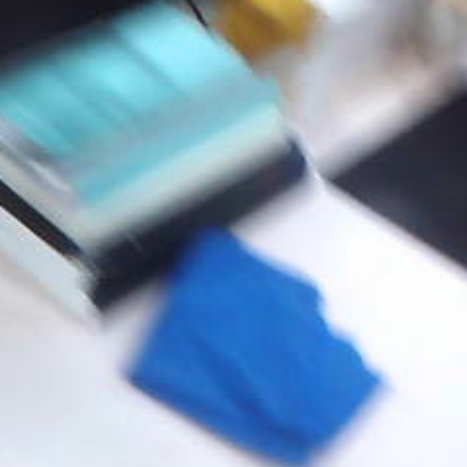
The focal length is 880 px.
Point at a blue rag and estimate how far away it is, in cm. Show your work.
Position in the image: (243, 356)
Edges: (166, 301), (357, 409)
Size in the image = √((357 − 166)² + (409 − 301)²) = 219 px
Actual size ≈ 16.8 cm
Depth = focal length × actual size ÷ size in the image = 880 × 16.8 ÷ 219 = 67.5 cm
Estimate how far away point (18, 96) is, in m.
0.716
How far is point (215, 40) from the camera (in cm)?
83.3
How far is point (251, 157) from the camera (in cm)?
80.0
